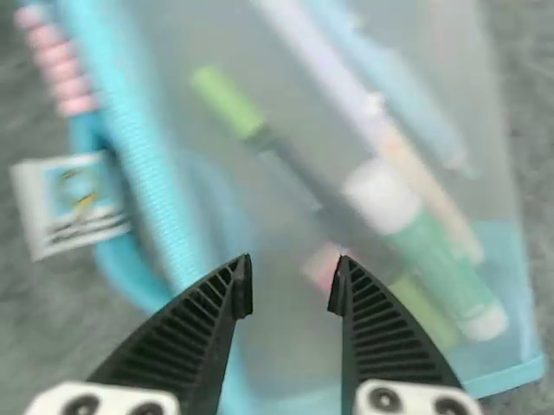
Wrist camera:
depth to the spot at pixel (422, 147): 16 centimeters
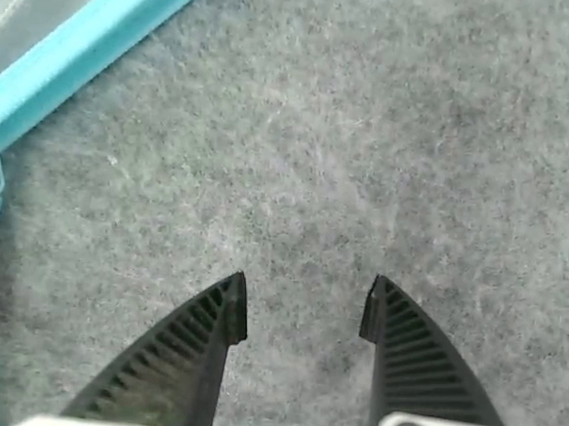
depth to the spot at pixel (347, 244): 17 centimeters
